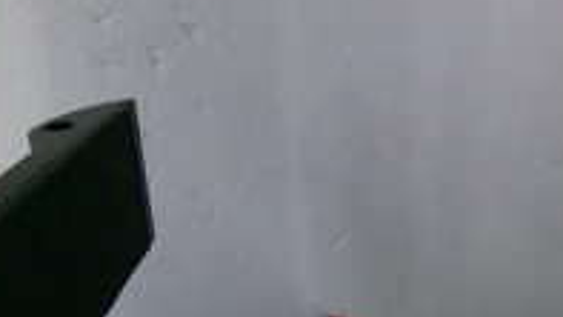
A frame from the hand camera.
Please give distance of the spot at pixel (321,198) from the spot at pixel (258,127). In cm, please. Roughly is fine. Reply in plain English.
Measured in 3D, the distance from the spot at pixel (321,198) to the spot at pixel (258,127) is 3 cm.

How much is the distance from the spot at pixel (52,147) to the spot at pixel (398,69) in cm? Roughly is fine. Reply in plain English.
The distance from the spot at pixel (52,147) to the spot at pixel (398,69) is 13 cm.

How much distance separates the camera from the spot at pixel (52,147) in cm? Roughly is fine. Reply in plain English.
The camera sees the spot at pixel (52,147) at a depth of 9 cm.

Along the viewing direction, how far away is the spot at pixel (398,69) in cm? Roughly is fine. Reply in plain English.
The distance from the camera to the spot at pixel (398,69) comes out to 20 cm.

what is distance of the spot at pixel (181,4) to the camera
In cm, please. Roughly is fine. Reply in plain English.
The camera sees the spot at pixel (181,4) at a depth of 20 cm.

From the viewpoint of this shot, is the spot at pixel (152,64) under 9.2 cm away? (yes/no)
no

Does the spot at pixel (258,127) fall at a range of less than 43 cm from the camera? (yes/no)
yes

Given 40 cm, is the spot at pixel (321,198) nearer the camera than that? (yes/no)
yes

